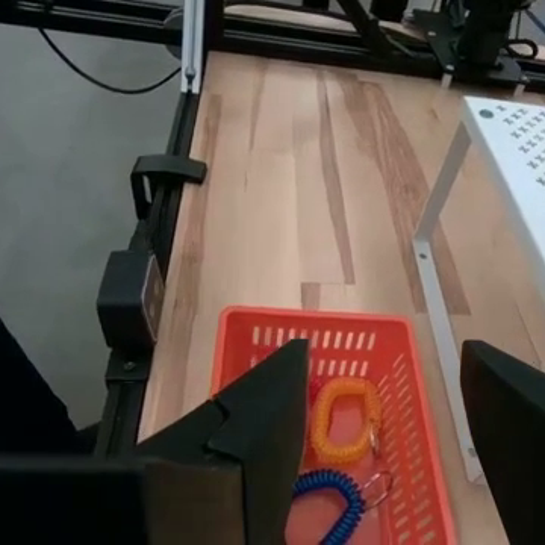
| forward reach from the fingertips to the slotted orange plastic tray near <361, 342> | 17.0 centimetres |
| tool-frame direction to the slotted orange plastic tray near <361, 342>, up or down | down |
